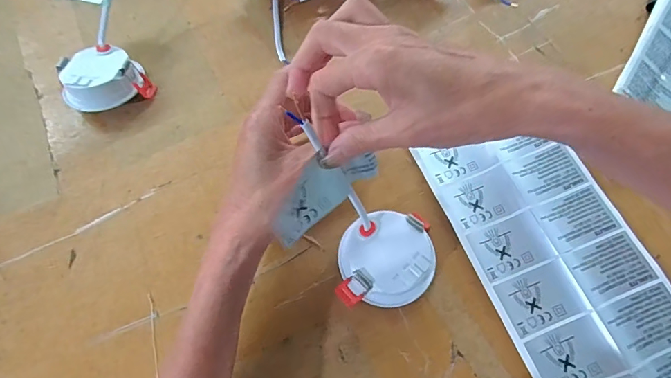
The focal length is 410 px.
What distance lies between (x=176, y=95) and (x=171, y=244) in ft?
0.48

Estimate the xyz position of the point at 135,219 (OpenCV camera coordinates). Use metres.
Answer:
(-0.168, 0.025, 0.348)

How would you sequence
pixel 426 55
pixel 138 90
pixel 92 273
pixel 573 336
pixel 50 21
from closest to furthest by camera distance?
1. pixel 426 55
2. pixel 573 336
3. pixel 92 273
4. pixel 138 90
5. pixel 50 21

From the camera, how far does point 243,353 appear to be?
0.995 ft

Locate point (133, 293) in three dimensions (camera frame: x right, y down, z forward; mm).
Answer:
(-158, 82, 324)

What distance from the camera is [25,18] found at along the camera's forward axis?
432 millimetres

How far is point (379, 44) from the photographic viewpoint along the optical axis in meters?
0.21

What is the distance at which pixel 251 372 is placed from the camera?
0.30 m

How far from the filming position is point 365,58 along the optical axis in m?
0.22

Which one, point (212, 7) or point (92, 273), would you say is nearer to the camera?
point (92, 273)

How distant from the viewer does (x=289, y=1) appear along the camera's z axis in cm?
42.9

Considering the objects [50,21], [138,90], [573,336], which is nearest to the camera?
[573,336]

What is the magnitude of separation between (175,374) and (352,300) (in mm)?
130

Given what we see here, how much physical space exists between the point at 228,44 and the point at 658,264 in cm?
41.4

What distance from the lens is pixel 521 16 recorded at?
1.359 feet

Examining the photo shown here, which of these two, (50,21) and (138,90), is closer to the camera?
(138,90)

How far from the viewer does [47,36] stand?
42.4cm

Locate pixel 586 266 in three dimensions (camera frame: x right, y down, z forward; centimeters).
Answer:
(19.0, 5.8, 31.2)

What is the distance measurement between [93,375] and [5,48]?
1.123 feet

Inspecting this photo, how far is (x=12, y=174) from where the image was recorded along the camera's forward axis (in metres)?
0.37

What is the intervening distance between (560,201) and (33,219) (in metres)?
0.44

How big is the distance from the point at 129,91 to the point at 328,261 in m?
0.24

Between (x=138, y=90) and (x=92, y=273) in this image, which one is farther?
(x=138, y=90)
